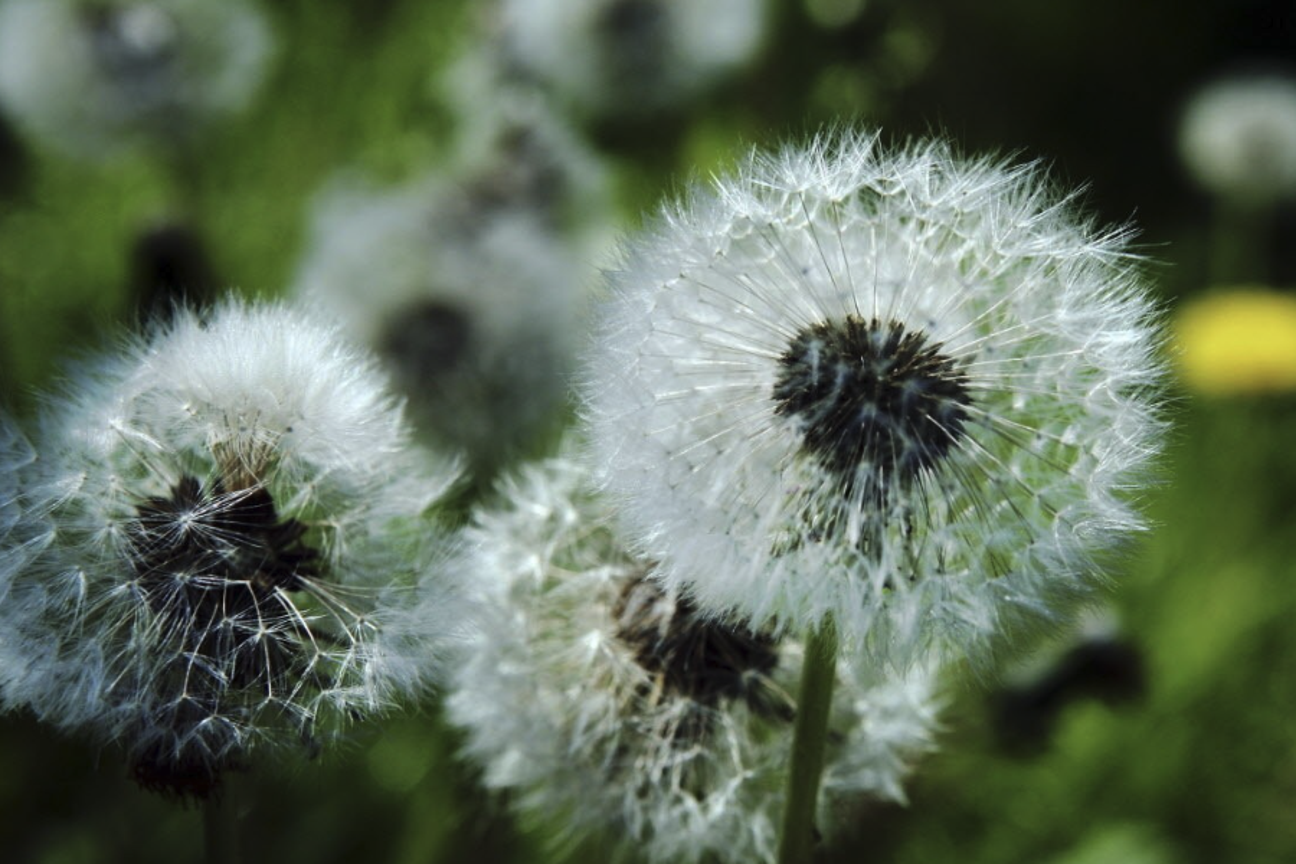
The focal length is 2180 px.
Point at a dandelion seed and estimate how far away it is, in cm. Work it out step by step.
Position in the image: (876, 398)
Edge pixels: (591, 376), (1157, 419)
Apparent size = √((1157 − 591)² + (419 − 376)²) = 568 px
True size ≈ 4.5 cm
Depth = focal length × true size ÷ apparent size = 2180 × 4.5 ÷ 568 = 17.3 cm
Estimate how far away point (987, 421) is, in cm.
17.4
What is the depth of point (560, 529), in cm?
20.3
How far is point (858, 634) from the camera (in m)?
0.159
